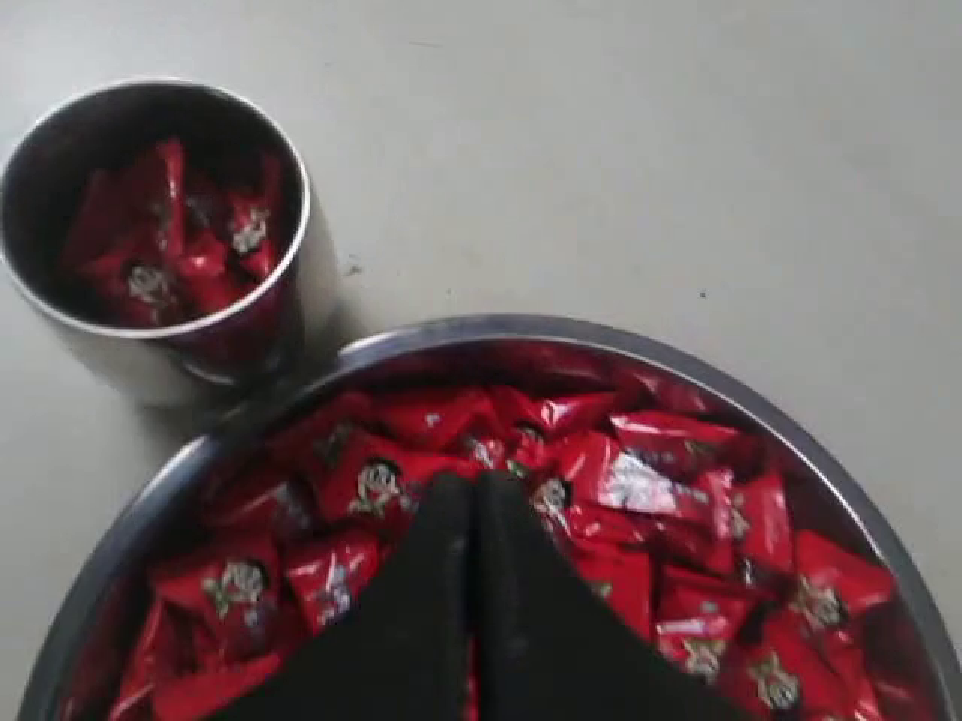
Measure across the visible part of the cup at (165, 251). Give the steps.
Actual span ~ 7.6 cm
Edges: (110, 87), (215, 395)
Apparent span = sqrt((215 - 110)**2 + (395 - 87)**2) = 325 px
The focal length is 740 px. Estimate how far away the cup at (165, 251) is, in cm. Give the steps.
Depth = focal length * actual span / apparent span = 740 * 7.6 / 325 = 17.3 cm
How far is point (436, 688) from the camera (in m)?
0.062
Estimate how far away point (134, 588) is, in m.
0.181
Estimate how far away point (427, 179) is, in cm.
26.6
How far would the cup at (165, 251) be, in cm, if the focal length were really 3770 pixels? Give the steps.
Depth = focal length * actual span / apparent span = 3770 * 7.6 / 325 = 88.2 cm
